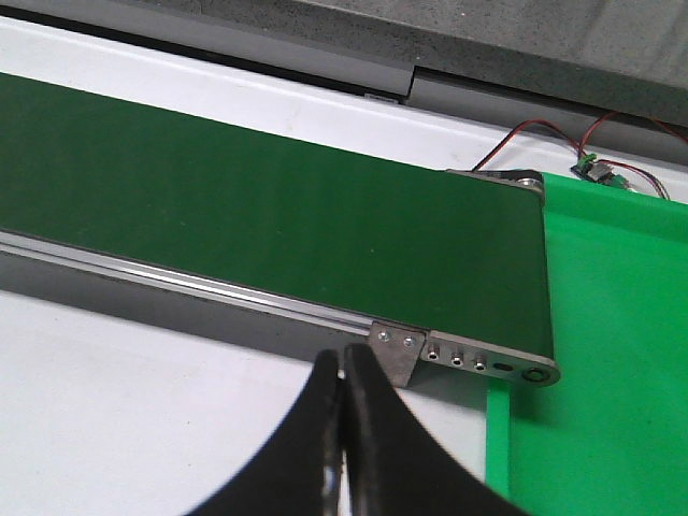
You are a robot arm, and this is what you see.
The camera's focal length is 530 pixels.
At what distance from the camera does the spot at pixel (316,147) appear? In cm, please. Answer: 40.8
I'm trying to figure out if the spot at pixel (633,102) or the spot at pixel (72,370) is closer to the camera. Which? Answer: spot at pixel (72,370)
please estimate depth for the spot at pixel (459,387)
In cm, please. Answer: 36.6
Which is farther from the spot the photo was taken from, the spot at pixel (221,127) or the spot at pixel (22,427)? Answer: spot at pixel (221,127)
